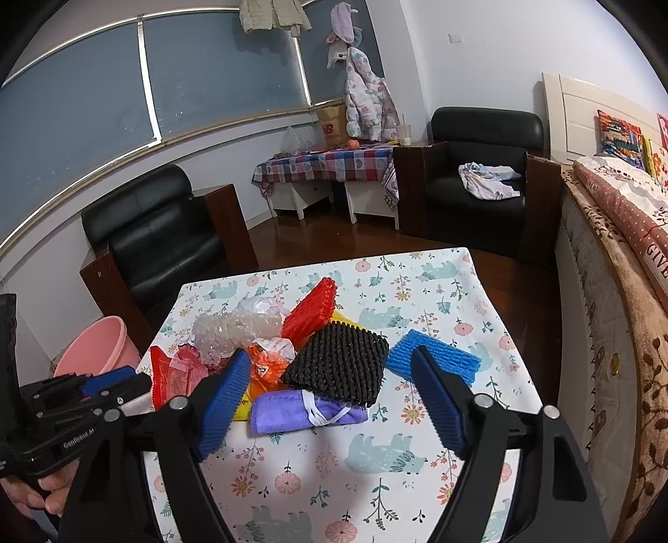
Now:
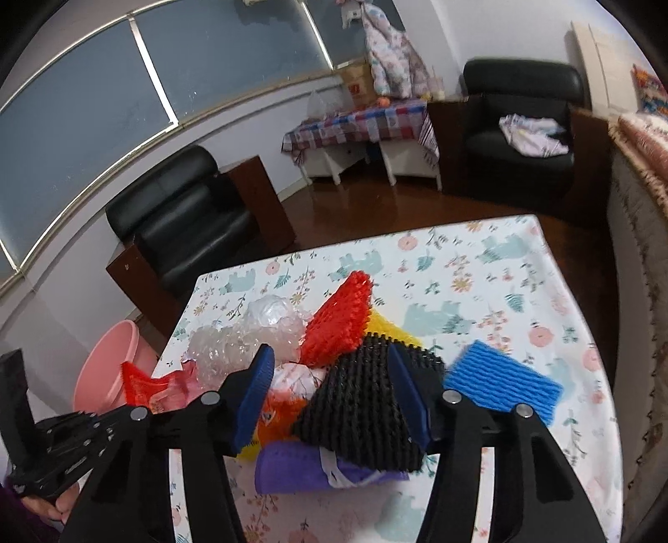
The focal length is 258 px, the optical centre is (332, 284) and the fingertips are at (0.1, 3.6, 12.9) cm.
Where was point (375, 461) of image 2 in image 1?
[343, 398]
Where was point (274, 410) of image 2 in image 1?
[267, 366]
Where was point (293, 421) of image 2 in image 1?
[280, 376]
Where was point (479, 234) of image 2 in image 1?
[420, 260]
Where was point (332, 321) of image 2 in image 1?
[307, 311]
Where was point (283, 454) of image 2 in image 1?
[275, 398]
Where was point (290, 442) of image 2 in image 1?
[279, 389]
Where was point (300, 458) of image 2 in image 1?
[288, 399]
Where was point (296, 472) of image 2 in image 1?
[285, 411]
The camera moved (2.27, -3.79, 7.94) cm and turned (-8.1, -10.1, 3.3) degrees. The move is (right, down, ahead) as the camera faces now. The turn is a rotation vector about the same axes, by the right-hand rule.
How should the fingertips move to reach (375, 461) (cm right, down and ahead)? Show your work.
Same point in image 1: (343, 398)
Lens distortion: too large to triangulate
Depth ≈ 11.4 cm
Right of the camera ≈ 2.3 cm
Down from the camera ≈ 9.6 cm
Offset = (right, down, depth) - fingertips = (2.3, 9.6, 11.4) - (0.1, 3.6, 12.9) = (2.2, 6.0, -1.5) cm
Would the fingertips close on that exact spot? no
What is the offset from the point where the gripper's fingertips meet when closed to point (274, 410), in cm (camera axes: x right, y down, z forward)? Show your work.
Same point in image 1: (267, 366)
Lens distortion: too large to triangulate
Depth ≈ 14.7 cm
Right of the camera ≈ -3.7 cm
Down from the camera ≈ 8.0 cm
Offset = (right, down, depth) - fingertips = (-3.7, 8.0, 14.7) - (0.1, 3.6, 12.9) = (-3.8, 4.4, 1.8) cm
Would the fingertips close on that exact spot? no
